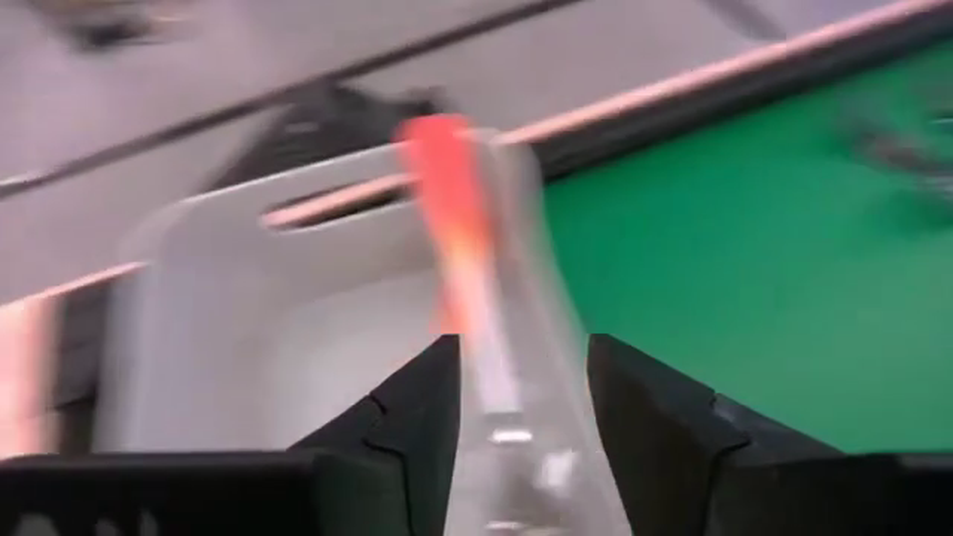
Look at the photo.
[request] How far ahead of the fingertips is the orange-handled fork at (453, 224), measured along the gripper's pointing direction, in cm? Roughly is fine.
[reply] 8 cm.
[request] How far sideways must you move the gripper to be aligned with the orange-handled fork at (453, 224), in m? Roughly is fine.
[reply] Left: 0.02 m.
